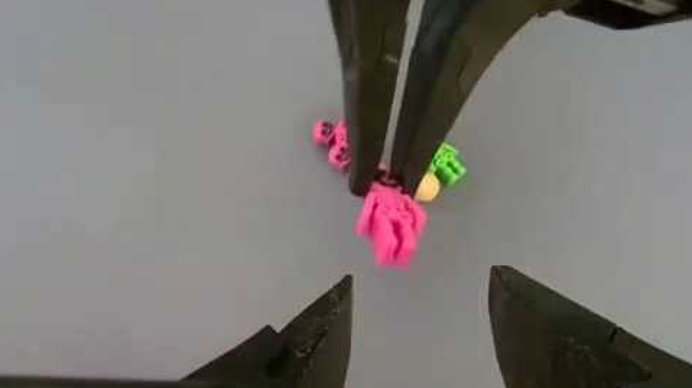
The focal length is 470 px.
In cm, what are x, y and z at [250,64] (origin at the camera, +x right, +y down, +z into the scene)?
(-5.5, -7.6, 27.8)

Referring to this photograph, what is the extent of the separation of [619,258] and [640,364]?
0.216 meters

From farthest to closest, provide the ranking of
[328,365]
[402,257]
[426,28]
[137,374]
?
[137,374] > [426,28] > [402,257] > [328,365]

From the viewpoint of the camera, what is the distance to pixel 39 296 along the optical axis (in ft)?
0.720

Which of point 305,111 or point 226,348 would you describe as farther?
point 305,111

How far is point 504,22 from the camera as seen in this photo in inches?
5.11

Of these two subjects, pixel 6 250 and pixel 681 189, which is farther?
pixel 681 189

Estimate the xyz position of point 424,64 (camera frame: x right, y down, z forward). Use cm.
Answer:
(2.5, -4.1, 14.9)

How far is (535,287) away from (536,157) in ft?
0.638

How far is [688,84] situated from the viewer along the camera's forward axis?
0.980 feet

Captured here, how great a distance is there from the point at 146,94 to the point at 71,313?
121 mm

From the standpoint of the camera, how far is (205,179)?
0.812ft

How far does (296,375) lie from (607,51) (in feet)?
1.070

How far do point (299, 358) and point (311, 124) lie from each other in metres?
0.211

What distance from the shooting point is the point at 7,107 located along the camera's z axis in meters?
0.256

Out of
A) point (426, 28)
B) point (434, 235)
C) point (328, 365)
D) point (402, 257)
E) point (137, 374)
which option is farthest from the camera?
point (434, 235)

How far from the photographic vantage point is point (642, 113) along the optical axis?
0.940 feet

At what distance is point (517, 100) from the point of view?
28.3 cm

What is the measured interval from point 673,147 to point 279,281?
0.250 meters

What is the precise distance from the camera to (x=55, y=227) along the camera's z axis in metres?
0.232

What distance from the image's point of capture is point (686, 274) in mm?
246

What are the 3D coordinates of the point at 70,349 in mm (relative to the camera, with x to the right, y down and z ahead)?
(-123, 70, 211)
